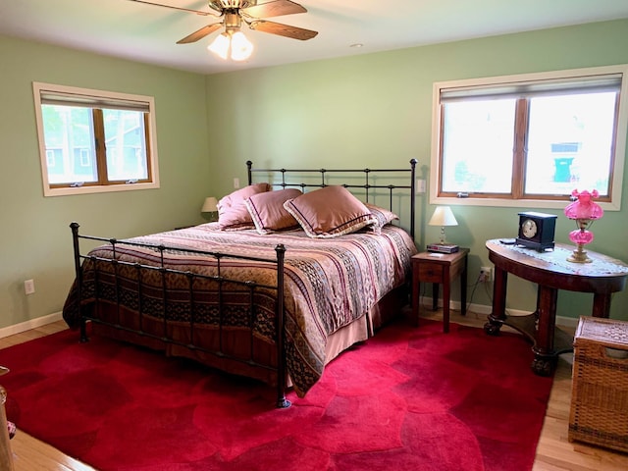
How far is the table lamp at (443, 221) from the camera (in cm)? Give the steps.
Opposite edges: (445, 205), (442, 253)
Real size ≈ 39.6 cm
Apparent size = √((445 - 442)² + (253 - 205)²) = 48 px
Focal length ≈ 470 px
Depth = focal length × real size / apparent size = 470 × 39.6 / 48 = 387.8 cm
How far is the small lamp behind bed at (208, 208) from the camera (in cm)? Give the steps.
Opposite edges: (209, 196), (209, 220)
Real size ≈ 27.2 cm
Apparent size = 220 - 196 = 24 px
Depth = focal length × real size / apparent size = 470 × 27.2 / 24 = 532.7 cm
